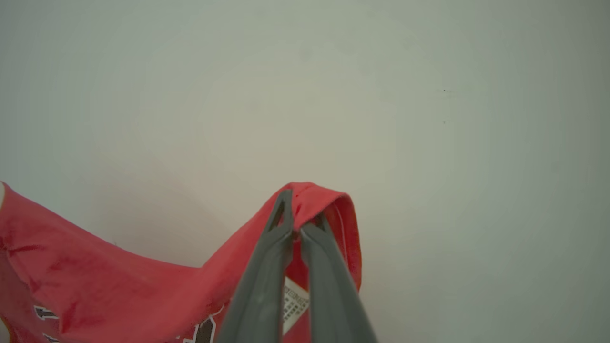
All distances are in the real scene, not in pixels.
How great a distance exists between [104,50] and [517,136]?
1.767 ft

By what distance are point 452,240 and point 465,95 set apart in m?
0.129

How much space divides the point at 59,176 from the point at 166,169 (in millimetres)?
291

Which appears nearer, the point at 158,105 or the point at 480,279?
the point at 480,279

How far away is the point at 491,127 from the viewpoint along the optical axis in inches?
7.45

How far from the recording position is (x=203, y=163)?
0.890ft

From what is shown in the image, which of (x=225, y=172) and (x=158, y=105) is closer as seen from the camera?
(x=225, y=172)

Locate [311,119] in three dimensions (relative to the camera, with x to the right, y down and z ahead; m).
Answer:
(0.005, -0.066, 0.225)

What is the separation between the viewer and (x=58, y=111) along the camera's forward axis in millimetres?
386

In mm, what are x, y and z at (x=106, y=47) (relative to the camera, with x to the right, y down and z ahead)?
(-307, -216, 343)

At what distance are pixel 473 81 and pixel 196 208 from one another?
315mm

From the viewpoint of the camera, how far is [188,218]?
301 millimetres

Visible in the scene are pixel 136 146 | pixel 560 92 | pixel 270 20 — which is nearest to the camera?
pixel 560 92

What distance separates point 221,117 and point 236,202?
0.094 metres

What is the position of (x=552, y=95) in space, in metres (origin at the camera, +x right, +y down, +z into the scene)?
(0.193, -0.073, 0.174)

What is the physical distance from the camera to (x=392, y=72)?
221 millimetres

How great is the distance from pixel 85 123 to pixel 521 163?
1.925 ft

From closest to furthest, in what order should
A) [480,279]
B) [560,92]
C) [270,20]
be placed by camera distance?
[560,92], [480,279], [270,20]

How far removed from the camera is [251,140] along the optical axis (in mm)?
246

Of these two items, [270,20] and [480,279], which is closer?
[480,279]

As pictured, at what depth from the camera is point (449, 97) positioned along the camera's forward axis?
19.2 cm

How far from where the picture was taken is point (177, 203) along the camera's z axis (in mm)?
310

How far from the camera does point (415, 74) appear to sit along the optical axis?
8.31 inches
